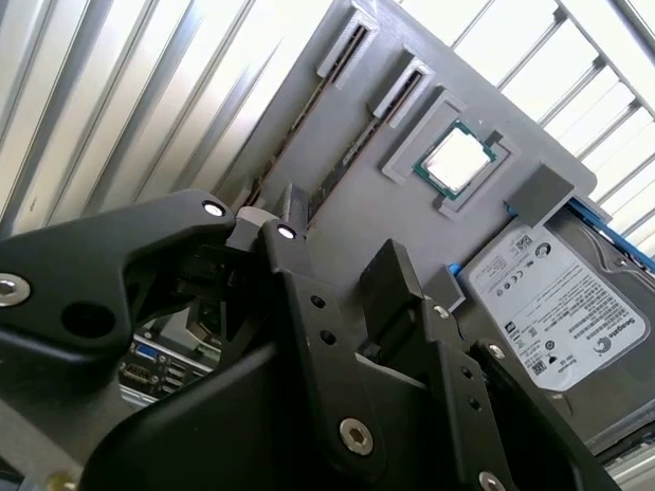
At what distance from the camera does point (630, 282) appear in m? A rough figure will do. Estimated at 0.20 m.
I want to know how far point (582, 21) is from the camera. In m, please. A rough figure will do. 0.23 m.
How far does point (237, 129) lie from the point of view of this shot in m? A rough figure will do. The camera is 0.25 m from point (237, 129).
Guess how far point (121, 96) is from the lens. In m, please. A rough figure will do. Maybe 0.24 m.
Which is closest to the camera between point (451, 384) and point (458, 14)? It looks like point (451, 384) is nearer.
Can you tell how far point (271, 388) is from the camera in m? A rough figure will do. Approximately 0.07 m.
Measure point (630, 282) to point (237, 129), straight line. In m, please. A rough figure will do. Estimated: 0.22 m.
